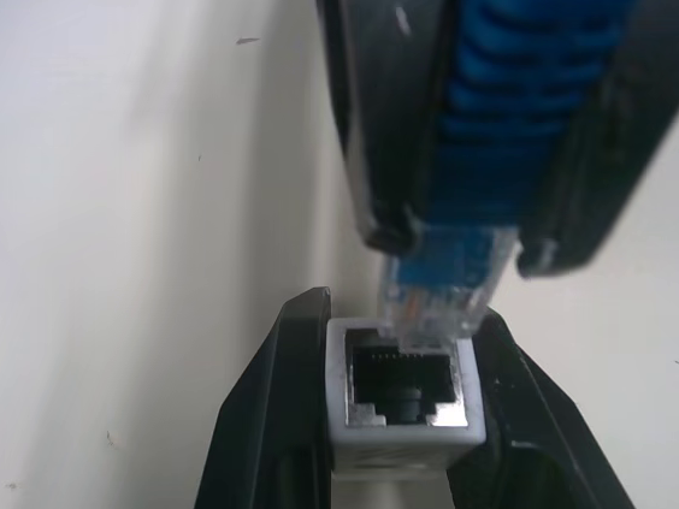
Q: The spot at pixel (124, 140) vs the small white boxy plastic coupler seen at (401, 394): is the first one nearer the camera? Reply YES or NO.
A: NO.
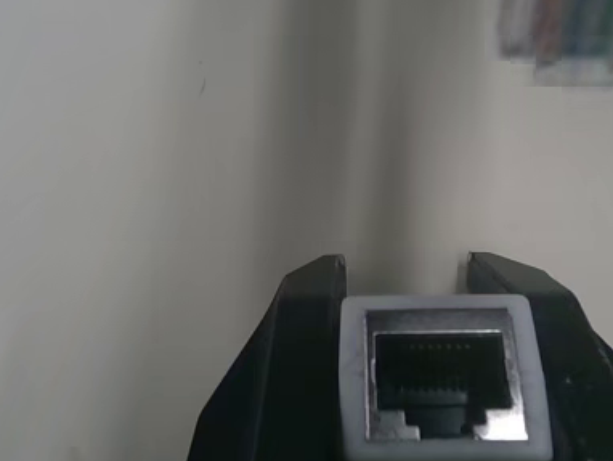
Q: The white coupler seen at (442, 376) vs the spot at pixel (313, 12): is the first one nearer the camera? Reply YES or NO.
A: YES.
